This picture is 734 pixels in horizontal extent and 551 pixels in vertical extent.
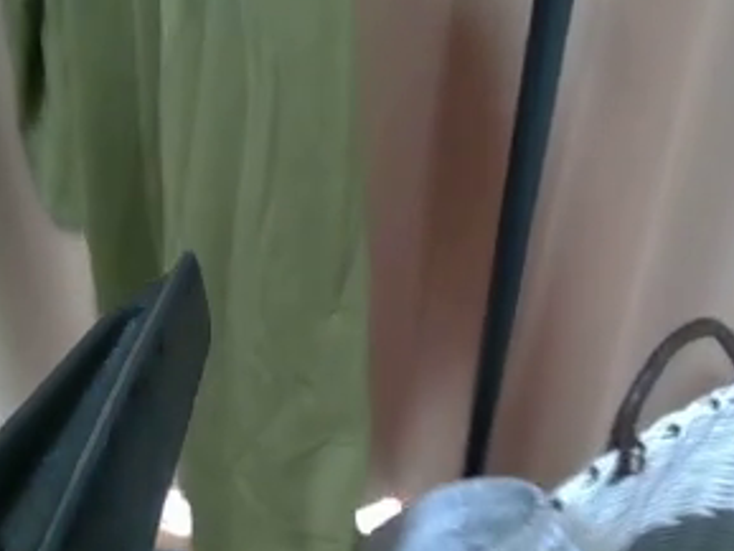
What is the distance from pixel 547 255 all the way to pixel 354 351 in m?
0.425

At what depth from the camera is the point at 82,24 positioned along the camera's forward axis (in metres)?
0.484

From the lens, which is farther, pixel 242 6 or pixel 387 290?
pixel 387 290

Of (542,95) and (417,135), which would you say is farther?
(417,135)

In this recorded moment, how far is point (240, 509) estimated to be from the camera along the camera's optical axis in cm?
37.4

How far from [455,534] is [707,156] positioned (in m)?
0.401

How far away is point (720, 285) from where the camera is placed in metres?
0.695

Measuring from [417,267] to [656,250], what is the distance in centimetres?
22.2

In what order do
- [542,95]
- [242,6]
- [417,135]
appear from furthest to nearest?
1. [417,135]
2. [542,95]
3. [242,6]

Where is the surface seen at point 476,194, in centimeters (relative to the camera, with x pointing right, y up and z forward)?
(10.0, 7.0, 72.9)

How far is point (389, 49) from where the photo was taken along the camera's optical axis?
676mm

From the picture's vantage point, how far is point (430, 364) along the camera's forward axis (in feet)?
2.788

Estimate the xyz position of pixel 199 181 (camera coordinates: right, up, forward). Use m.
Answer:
(-0.064, 0.036, 0.335)

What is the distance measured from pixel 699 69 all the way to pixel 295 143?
410 millimetres

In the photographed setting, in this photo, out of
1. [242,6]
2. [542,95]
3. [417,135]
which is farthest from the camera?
[417,135]

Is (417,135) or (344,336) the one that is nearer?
(344,336)

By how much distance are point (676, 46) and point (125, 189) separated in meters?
0.398

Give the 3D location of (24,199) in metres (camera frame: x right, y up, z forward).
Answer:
(-0.332, 0.072, 0.851)

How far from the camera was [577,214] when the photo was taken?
2.257 ft

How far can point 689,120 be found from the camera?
2.034 feet

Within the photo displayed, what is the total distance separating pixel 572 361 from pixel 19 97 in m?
0.554

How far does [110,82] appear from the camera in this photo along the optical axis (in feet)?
1.637

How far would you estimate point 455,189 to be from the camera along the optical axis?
2.398 feet
